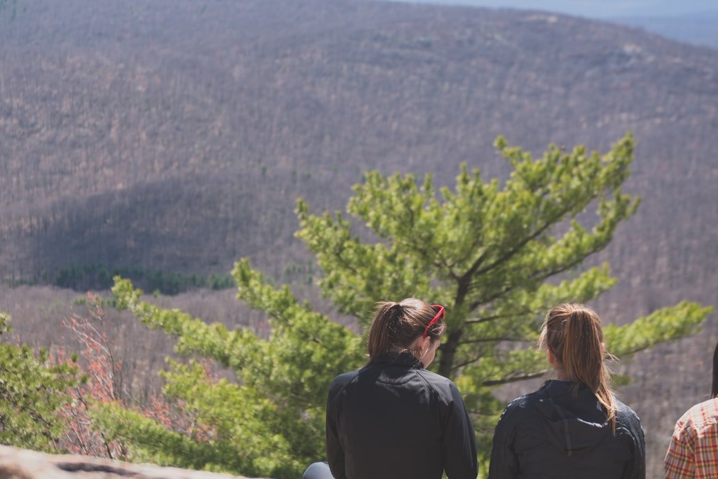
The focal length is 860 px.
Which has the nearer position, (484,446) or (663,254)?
(484,446)

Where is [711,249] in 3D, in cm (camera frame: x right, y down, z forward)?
(2845, 77, 7239)

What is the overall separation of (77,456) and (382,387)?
139cm

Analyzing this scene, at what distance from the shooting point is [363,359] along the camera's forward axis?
32.9ft

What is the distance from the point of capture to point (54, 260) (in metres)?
57.5

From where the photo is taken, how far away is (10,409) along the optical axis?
773cm

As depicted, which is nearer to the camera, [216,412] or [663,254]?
[216,412]

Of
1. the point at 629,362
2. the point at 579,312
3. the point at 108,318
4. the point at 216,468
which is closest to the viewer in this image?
the point at 579,312

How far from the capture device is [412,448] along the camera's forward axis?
3343 mm

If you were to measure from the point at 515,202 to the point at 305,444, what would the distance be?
370cm

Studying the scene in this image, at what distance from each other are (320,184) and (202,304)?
31439 mm

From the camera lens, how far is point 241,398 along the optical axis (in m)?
10.5

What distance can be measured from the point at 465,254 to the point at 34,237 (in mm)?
55343

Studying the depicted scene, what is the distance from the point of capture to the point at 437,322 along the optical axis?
3524mm

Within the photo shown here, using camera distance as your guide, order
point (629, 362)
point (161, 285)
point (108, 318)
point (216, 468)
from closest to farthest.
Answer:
1. point (216, 468)
2. point (629, 362)
3. point (108, 318)
4. point (161, 285)

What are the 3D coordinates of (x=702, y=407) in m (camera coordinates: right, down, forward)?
(1.22, 0.60, 3.20)

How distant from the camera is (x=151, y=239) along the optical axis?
222 ft

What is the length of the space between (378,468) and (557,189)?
7594 millimetres

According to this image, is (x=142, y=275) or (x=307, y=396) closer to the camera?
(x=307, y=396)

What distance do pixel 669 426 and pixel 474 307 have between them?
77.2ft

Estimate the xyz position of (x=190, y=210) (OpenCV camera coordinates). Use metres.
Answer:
(-14.31, -2.45, 72.24)

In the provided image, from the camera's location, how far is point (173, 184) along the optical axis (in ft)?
254

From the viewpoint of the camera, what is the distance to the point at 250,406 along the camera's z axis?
10345 millimetres
